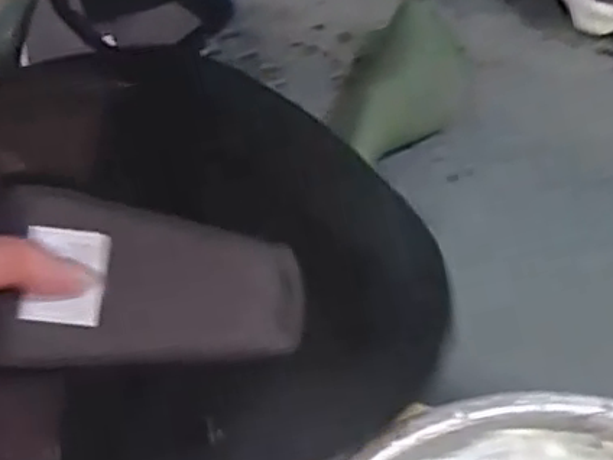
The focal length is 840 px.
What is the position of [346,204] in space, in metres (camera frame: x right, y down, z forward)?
(0.017, -0.011, 0.378)

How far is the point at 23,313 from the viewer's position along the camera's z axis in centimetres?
33.4

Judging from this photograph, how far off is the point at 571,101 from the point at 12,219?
605 mm

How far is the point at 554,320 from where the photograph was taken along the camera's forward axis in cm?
71.9

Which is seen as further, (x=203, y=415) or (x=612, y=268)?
(x=612, y=268)

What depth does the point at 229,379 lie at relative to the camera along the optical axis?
33.3 centimetres

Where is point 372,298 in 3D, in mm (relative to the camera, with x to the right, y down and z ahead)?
(28, 30, 366)

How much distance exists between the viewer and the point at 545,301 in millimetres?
724

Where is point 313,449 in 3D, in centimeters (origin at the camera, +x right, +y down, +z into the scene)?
(0.2, 8.4, 31.8)

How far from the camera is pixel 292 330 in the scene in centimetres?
35.8

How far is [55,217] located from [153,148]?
0.051 metres

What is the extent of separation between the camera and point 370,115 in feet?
2.378

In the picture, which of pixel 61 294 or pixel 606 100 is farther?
pixel 606 100

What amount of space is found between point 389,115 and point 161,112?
16.39 inches

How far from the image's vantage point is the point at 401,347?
1.150ft

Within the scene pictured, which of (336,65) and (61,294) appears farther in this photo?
(336,65)

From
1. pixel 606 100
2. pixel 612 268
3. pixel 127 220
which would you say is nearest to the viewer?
pixel 127 220

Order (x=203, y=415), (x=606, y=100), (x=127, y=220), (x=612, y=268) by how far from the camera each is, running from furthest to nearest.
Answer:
1. (x=606, y=100)
2. (x=612, y=268)
3. (x=127, y=220)
4. (x=203, y=415)

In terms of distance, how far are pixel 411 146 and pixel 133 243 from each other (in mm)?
439

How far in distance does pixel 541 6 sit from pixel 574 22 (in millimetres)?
45

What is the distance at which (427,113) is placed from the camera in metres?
0.756

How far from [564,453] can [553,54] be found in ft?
1.539

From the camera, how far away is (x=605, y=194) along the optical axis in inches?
30.22
